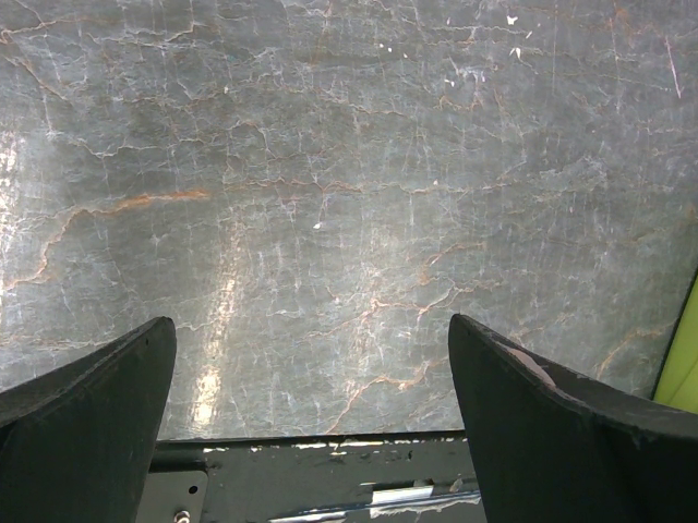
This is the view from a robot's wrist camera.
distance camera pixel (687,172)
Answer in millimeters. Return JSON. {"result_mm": 549}
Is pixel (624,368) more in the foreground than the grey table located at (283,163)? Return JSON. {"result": false}
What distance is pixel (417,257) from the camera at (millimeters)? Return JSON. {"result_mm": 379}
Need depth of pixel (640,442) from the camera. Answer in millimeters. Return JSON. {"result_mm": 63}
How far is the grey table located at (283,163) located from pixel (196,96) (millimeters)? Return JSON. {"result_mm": 67}
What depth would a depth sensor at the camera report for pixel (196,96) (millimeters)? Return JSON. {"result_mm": 271}
